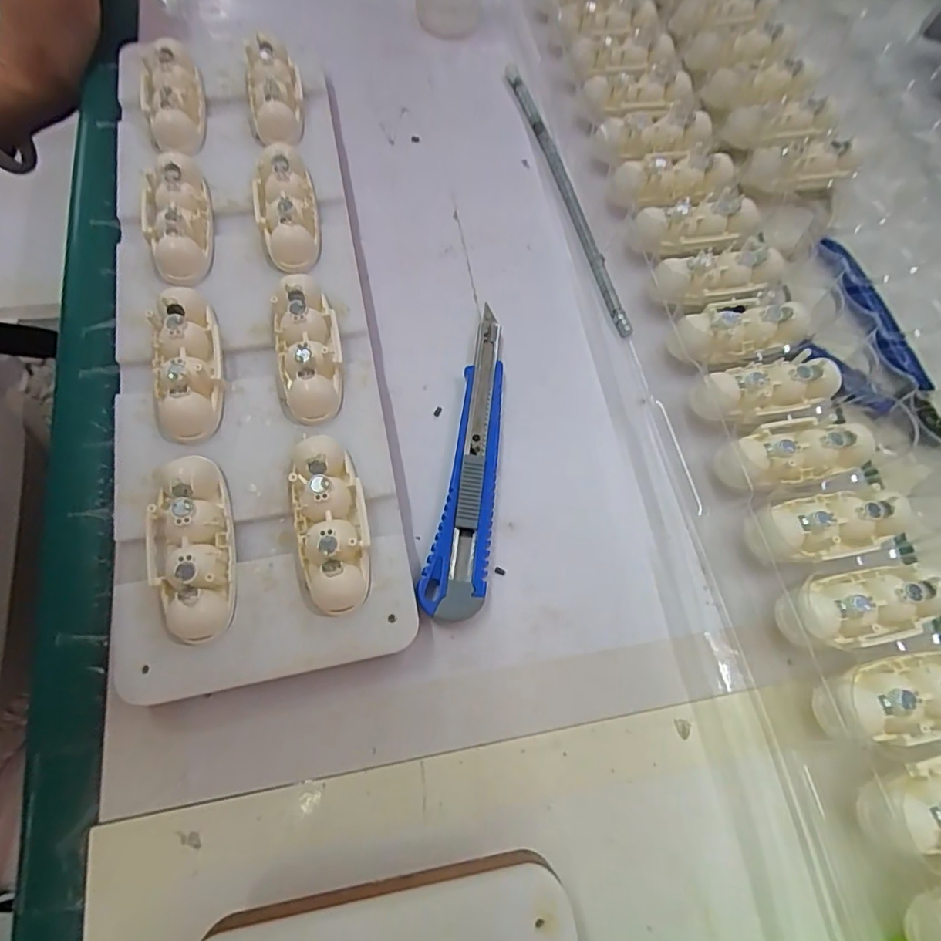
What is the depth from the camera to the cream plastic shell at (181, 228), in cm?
23.1
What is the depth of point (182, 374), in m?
0.199
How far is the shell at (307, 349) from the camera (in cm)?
21.4
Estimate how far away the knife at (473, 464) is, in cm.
22.9
